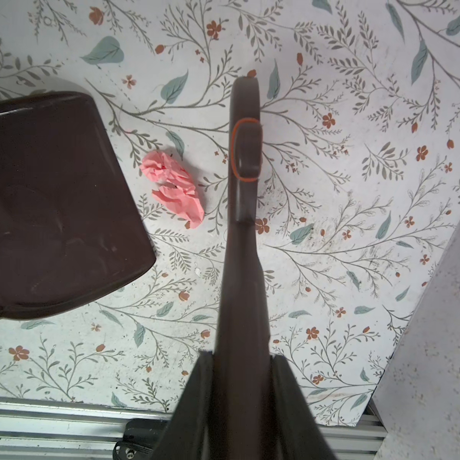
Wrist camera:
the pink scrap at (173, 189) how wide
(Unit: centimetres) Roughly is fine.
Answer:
4 centimetres
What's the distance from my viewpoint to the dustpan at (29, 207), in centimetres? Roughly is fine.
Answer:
22 centimetres
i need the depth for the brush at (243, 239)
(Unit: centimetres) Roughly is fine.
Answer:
14 centimetres
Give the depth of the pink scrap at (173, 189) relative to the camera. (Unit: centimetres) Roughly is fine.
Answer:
26 centimetres
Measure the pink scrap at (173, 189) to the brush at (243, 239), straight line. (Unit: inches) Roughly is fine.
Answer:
6 inches
